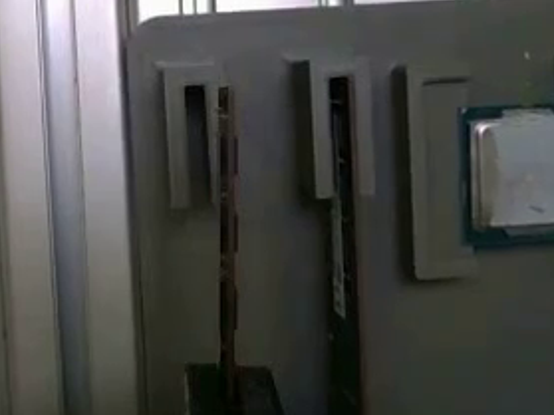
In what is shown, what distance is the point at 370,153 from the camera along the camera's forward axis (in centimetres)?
19.4

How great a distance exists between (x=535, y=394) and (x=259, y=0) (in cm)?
13.4

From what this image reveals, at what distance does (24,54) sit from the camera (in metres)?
0.205

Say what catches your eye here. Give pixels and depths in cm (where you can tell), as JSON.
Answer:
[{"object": "ram", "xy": [227, 231]}, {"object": "grey fixture", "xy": [527, 398], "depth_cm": 23.3}]

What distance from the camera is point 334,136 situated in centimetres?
20.2

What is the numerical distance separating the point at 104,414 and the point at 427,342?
0.303 ft

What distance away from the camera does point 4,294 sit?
0.703ft

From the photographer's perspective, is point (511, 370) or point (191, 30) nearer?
point (191, 30)

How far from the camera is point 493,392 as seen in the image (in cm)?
23.1

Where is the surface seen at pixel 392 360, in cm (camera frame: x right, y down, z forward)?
(3.1, 4.2, 22.5)

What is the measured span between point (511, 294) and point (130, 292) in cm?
10.5

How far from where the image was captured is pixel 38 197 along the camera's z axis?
211 mm

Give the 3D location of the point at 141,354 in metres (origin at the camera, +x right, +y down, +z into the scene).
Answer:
(-0.038, 0.041, 0.221)

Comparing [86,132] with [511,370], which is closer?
[86,132]

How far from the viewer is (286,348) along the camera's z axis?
0.219 m

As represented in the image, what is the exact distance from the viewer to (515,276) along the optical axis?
0.746 feet

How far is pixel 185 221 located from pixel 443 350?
0.263ft
